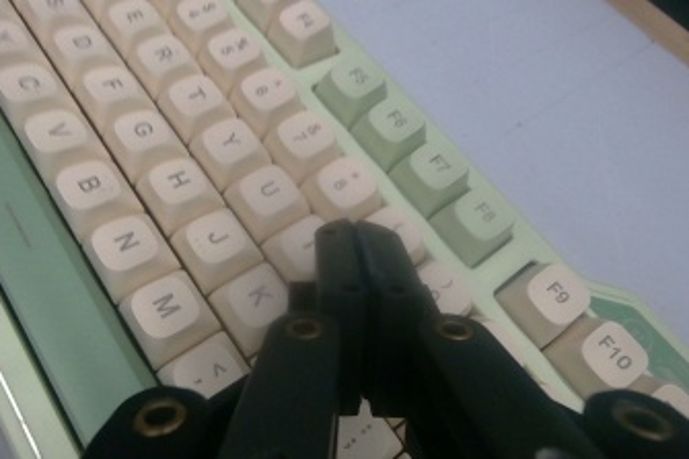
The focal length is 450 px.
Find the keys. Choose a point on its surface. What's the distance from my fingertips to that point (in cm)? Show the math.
Where the fingertips would meet: at (351, 273), depth ≈ 11.2 cm
Keys: at (293, 248), depth ≈ 11.3 cm
Forward = object depth − fingertip depth = 11.3 − 11.2 = 0.1 cm
Right of the fingertips ≈ -1.5 cm
Down from the fingertips ≈ -0.6 cm
Distance = √(forward² + right² + down²) = √(0.1² + (-1.5)² + (-0.6)²) = 1.6 cm
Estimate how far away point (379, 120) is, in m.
0.132
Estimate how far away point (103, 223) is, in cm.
10.7
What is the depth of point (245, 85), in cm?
13.2
